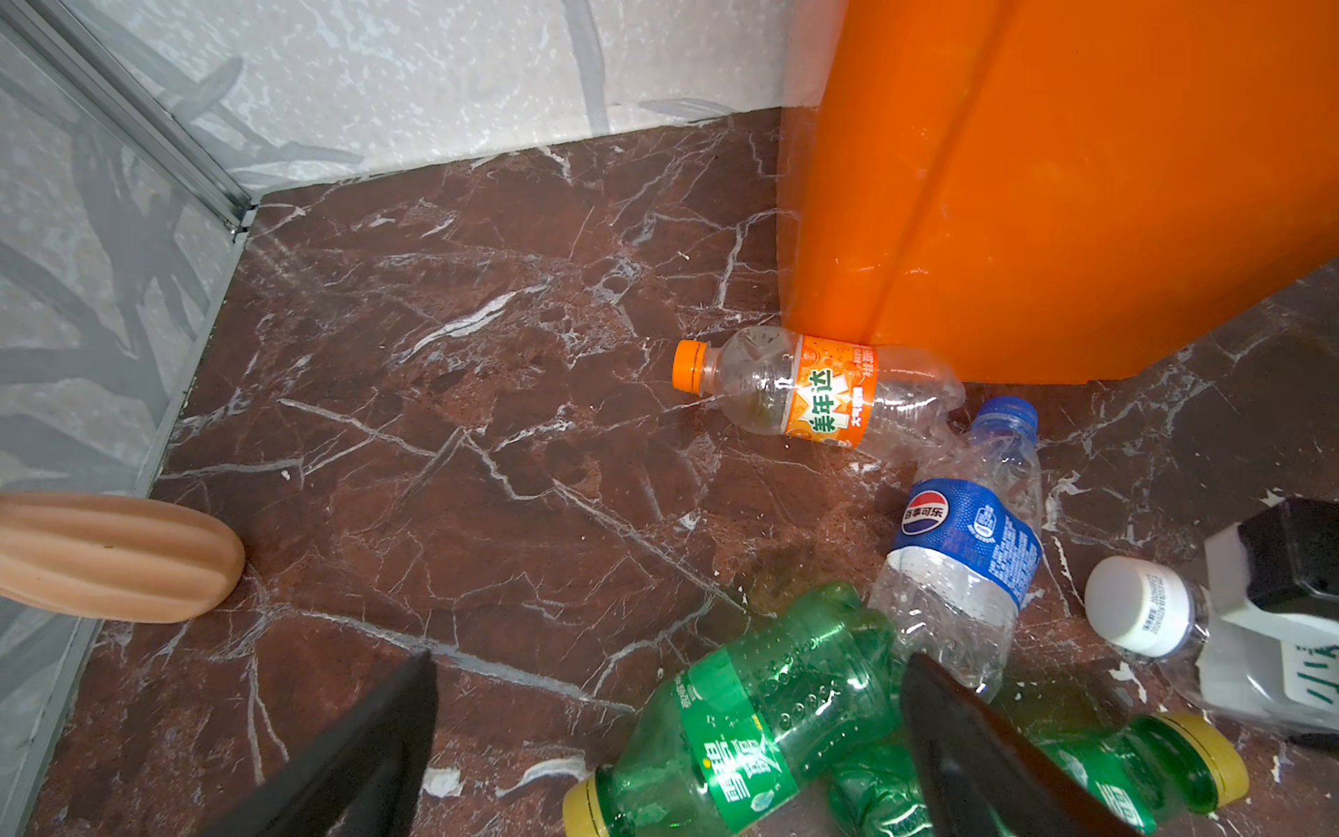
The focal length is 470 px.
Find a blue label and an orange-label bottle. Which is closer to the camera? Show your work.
Blue label: pixel (959, 521), depth ≈ 22.8 cm
Orange-label bottle: pixel (834, 367), depth ≈ 25.5 cm
Comparison: 22.8 < 25.5
Closer to the camera: blue label
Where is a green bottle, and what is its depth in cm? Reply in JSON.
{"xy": [741, 730], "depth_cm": 18.8}
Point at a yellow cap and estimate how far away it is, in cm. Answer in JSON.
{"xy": [1215, 751], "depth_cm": 18.7}
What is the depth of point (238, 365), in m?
0.370
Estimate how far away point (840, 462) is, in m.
0.295
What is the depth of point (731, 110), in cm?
46.3
